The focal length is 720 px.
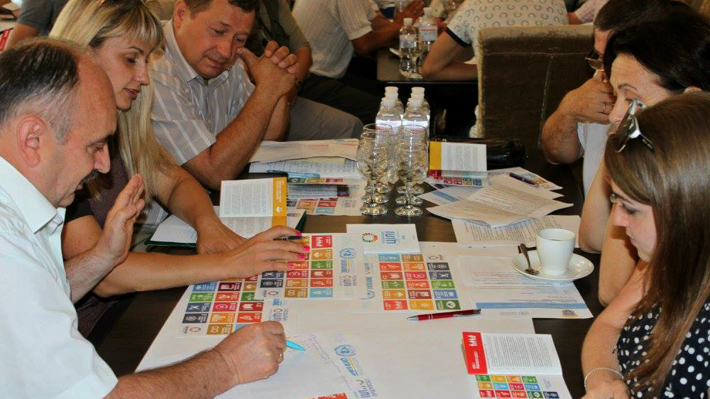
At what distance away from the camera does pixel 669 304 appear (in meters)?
1.23

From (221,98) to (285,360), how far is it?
1.59 metres

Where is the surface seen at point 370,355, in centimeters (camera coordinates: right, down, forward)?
(3, 29, 134)

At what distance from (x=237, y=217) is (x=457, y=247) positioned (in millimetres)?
612

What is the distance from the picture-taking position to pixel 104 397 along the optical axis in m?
1.14

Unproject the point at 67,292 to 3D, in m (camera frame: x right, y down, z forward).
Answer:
(-0.56, 0.18, 1.40)

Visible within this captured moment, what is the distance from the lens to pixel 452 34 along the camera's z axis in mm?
3516

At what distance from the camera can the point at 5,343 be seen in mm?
1054

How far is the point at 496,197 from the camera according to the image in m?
2.09

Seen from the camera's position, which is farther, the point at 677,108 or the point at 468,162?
the point at 468,162

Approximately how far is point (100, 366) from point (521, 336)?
76 centimetres

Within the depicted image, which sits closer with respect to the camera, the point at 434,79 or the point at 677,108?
the point at 677,108

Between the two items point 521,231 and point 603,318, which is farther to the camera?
point 521,231

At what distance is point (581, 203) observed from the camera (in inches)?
82.7

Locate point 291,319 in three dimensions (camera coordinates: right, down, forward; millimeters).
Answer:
(-130, 246, 1476)

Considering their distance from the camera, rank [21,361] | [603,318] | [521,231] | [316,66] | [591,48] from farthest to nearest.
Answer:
[316,66] → [591,48] → [521,231] → [603,318] → [21,361]

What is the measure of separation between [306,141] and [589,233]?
1.09m

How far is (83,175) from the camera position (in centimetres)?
132

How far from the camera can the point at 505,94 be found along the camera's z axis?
3273mm

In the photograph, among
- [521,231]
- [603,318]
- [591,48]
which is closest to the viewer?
[603,318]

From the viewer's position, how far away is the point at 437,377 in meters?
1.28

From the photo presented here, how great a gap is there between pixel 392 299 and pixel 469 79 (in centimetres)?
232

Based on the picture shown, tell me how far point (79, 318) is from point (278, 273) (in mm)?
530
